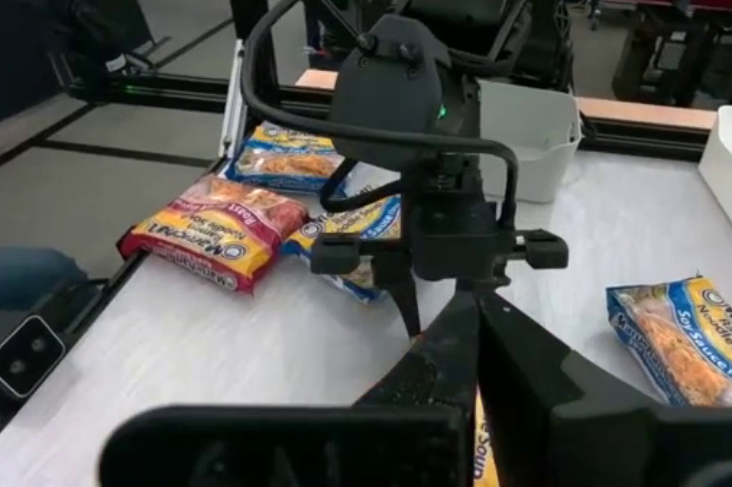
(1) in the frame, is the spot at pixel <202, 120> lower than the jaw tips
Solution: No
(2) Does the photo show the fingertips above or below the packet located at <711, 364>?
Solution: Above
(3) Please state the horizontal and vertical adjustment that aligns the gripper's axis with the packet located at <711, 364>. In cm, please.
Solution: Right: 19.2 cm, down: 15.1 cm
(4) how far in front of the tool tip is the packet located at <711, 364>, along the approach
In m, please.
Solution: 0.180 m
